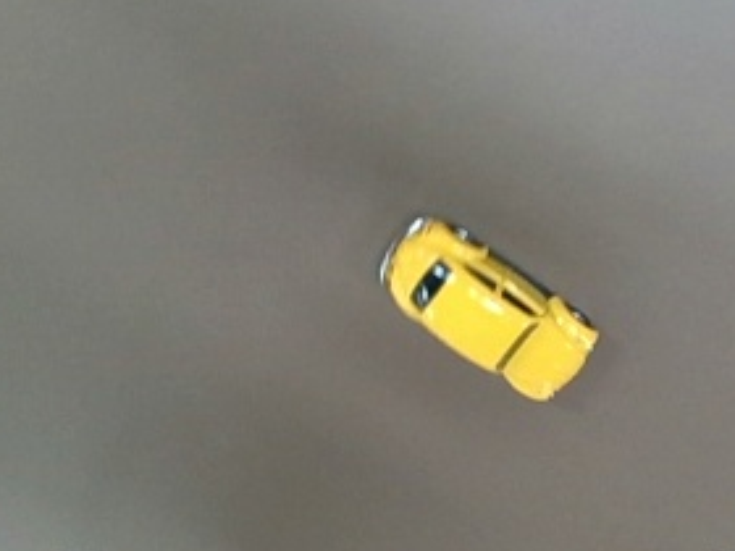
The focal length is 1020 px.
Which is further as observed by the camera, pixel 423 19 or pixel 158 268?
pixel 158 268

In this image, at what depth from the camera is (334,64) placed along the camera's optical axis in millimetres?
478

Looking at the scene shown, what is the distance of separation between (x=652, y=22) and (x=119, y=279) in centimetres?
29.3

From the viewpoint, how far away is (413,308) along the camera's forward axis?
483 mm

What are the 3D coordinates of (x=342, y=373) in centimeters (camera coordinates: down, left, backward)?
(5.0, 1.2, -53.3)

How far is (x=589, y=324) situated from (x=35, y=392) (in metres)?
0.293

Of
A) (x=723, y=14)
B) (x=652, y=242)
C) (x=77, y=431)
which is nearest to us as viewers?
(x=723, y=14)

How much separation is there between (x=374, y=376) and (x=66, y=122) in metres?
0.197

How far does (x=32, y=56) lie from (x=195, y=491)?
0.794 feet

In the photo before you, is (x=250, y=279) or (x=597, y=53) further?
(x=250, y=279)

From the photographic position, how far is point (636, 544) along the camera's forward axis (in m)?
0.539

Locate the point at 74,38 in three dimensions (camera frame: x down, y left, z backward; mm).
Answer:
(-114, 139, -494)

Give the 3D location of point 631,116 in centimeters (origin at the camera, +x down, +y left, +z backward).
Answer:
(-7.4, -12.4, -46.4)

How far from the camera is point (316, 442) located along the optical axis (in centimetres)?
54.8

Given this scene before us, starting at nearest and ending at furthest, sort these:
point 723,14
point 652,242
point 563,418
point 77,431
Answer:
point 723,14, point 652,242, point 563,418, point 77,431

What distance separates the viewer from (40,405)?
566 millimetres

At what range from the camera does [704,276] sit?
484mm

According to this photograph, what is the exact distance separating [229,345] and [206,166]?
0.310 ft

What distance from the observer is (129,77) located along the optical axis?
49.7 centimetres

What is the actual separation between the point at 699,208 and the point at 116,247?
0.290m

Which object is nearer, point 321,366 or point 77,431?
point 321,366

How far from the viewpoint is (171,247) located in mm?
524

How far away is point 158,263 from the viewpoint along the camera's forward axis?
0.528 m
